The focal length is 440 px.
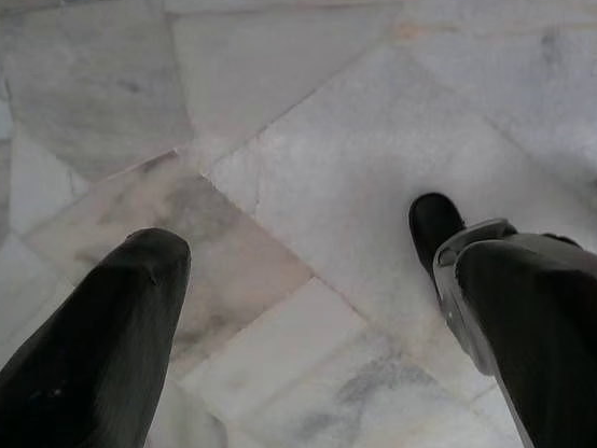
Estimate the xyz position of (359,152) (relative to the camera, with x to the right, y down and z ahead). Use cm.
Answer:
(8.7, -10.2, 62.2)

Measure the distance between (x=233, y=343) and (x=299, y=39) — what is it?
47.0cm

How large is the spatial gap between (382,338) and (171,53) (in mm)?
530

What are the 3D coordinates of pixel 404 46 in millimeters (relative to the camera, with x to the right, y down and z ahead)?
(145, -242, 593)

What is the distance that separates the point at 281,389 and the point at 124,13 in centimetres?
63.0

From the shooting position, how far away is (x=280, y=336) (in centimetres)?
68.0

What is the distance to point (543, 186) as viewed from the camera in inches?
23.13

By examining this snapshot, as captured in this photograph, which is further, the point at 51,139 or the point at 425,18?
the point at 51,139

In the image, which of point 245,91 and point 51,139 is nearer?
point 245,91

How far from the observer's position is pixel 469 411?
0.64m

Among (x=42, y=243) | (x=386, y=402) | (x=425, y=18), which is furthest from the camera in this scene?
(x=42, y=243)

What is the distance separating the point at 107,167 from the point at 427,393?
2.000 ft

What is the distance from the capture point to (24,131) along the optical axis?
72.4 centimetres

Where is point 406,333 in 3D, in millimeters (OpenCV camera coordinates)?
(160, 162, 643)

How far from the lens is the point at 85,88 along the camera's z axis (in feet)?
2.26

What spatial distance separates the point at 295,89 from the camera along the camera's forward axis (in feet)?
2.05

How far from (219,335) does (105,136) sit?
0.37 m

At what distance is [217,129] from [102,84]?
20.2 centimetres

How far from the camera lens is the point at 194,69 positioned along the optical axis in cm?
64.8

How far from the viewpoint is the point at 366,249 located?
63.7 cm

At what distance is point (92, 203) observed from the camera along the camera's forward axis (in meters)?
0.71

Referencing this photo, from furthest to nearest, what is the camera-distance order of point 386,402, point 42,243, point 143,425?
point 42,243
point 386,402
point 143,425

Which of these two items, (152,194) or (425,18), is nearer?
(425,18)
